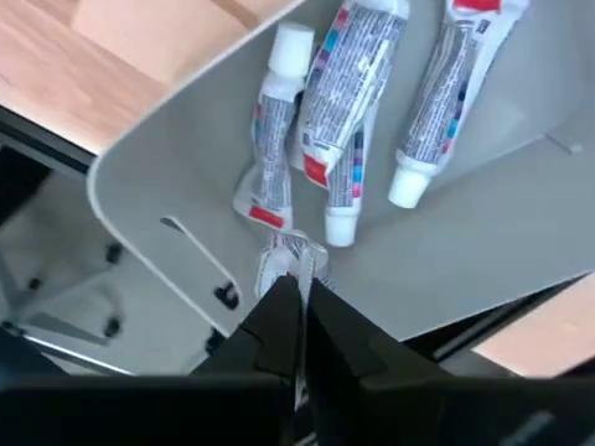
For pixel x=322, y=74 versus pixel x=105, y=93, closer to the camera is pixel x=322, y=74.
From the camera's viewpoint, the farther of pixel x=72, y=112 and pixel x=339, y=26 is pixel x=72, y=112.
